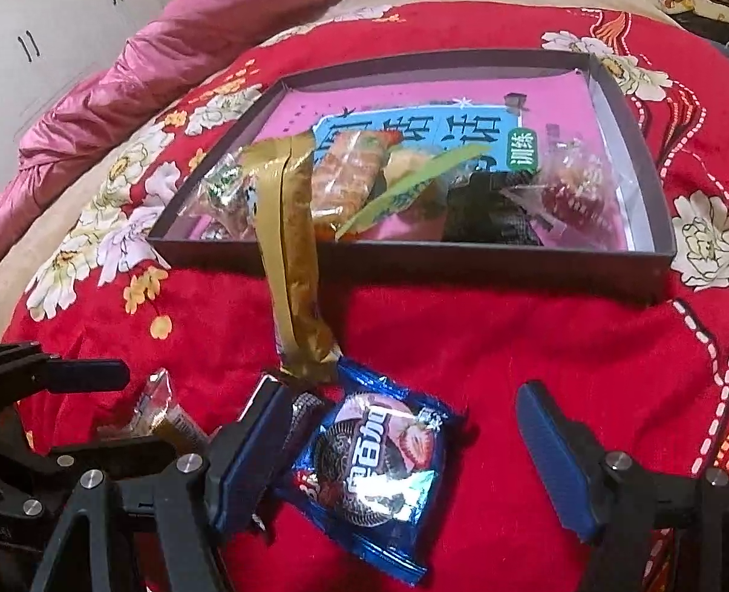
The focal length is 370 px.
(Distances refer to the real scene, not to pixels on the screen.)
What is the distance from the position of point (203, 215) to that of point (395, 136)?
0.462ft

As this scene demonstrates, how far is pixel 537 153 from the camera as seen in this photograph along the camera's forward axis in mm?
201

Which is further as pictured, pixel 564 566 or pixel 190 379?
pixel 190 379

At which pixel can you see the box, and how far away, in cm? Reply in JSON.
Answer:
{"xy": [411, 259], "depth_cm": 15.5}

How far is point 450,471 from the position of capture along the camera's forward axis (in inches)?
4.98

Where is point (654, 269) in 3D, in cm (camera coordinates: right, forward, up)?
(11.6, 11.6, 1.0)

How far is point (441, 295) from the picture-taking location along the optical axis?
158 millimetres

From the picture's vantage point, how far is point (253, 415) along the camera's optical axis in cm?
9.8

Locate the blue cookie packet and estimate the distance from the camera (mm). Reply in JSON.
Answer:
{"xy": [374, 470], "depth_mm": 122}

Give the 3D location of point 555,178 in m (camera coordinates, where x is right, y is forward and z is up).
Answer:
(0.082, 0.141, 0.052)

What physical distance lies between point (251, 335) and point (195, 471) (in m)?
0.116

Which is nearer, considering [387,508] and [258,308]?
[387,508]

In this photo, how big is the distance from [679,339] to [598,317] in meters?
0.038

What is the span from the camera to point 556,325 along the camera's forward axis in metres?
0.137

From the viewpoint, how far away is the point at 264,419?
97 mm

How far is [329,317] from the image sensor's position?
6.88 inches

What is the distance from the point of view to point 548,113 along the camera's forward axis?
0.220 metres

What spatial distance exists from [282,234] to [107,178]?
40.6 centimetres

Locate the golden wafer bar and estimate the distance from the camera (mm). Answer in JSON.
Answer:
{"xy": [289, 252], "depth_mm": 149}

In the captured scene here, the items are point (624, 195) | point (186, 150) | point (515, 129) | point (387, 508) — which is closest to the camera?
point (387, 508)
